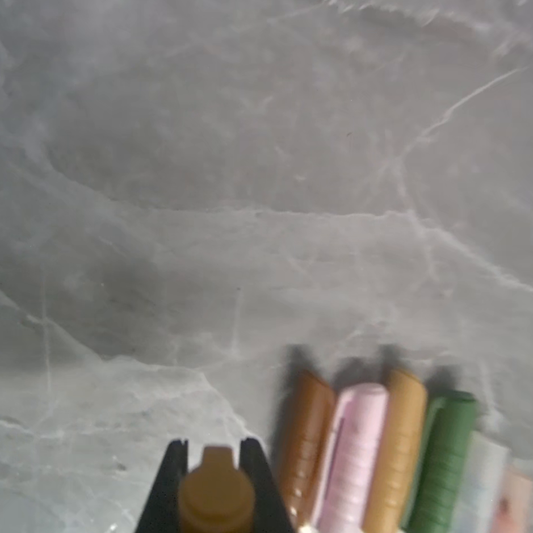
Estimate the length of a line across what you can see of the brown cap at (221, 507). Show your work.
Physical span ~ 1.3 cm
Edge pixels: (178, 507), (254, 507)
Apparent span = 254 - 178 = 76 px
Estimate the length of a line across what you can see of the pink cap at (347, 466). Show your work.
Physical span ~ 1.8 cm
Edge pixels: (322, 461), (372, 472)
Apparent span = sqrt((372 - 322)**2 + (472 - 461)**2) = 51 px
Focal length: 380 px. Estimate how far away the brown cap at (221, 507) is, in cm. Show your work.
Depth = focal length * physical span / apparent span = 380 * 1.3 / 76 = 6.5 cm
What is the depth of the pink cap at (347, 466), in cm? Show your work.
Depth = focal length * physical span / apparent span = 380 * 1.8 / 51 = 13.4 cm
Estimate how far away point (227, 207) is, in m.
0.145
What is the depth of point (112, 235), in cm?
13.9
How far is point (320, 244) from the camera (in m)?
0.149
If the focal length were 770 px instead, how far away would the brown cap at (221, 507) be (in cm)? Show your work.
Depth = focal length * physical span / apparent span = 770 * 1.3 / 76 = 13.2 cm
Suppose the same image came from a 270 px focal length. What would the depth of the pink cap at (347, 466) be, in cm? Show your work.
Depth = focal length * physical span / apparent span = 270 * 1.8 / 51 = 9.5 cm
